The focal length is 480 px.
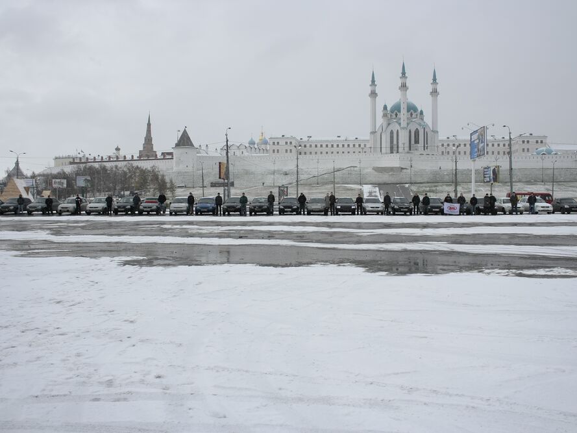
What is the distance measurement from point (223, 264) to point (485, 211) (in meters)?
30.2

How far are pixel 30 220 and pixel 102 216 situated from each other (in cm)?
614

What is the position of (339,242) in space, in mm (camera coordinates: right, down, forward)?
(1659, 853, 15786)

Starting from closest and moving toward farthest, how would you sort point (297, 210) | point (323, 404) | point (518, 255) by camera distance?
point (323, 404), point (518, 255), point (297, 210)

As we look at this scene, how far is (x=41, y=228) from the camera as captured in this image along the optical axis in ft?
75.1

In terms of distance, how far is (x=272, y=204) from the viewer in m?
36.4

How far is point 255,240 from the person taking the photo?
54.1 ft

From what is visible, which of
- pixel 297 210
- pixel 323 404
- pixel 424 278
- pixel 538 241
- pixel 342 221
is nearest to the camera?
pixel 323 404

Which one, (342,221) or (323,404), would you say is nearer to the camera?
(323,404)

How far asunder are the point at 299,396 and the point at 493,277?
632 centimetres

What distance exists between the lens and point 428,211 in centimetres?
3681

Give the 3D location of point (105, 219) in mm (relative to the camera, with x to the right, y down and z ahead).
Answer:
(-11761, 210, 30725)

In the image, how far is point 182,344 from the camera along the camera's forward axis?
5159 mm

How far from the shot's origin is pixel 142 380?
422 centimetres

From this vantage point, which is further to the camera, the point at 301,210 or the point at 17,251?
the point at 301,210

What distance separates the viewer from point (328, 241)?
52.5 feet

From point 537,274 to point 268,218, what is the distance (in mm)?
23031

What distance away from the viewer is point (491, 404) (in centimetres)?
381

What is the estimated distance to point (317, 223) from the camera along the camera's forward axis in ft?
85.6

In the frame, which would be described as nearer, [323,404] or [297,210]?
[323,404]

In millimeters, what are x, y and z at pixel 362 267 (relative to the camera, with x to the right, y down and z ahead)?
(1588, 1102, 10339)

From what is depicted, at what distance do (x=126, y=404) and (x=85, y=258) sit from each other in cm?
877

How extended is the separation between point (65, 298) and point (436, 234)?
14772mm
